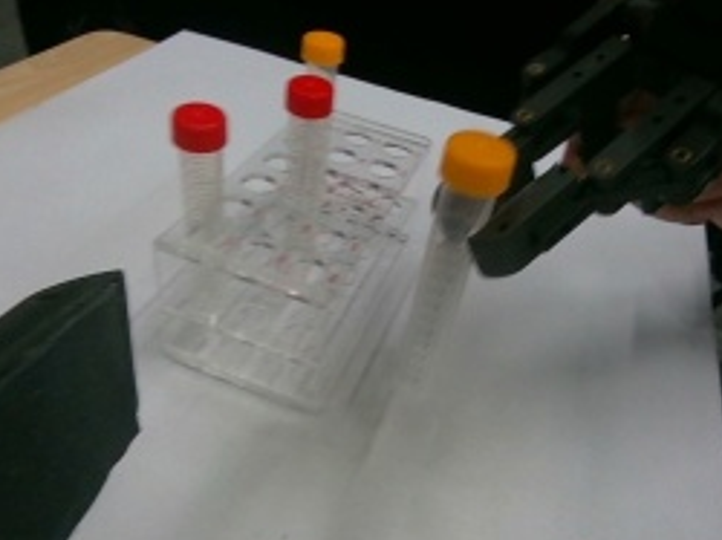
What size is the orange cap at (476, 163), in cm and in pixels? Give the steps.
Physical span: about 2.0 cm
Edges: (443, 154), (509, 173)
Span in the image = sqrt((509 - 443)^2 + (173 - 154)^2) = 69 px
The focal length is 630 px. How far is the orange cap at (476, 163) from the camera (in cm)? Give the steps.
Distance = focal length * physical span / span in the image = 630 * 2.0 / 69 = 18.3 cm
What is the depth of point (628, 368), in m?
0.34
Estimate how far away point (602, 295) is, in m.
0.39
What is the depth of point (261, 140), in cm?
47.7
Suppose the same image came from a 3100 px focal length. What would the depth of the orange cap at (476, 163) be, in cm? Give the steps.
Distance = focal length * physical span / span in the image = 3100 * 2.0 / 69 = 89.9 cm
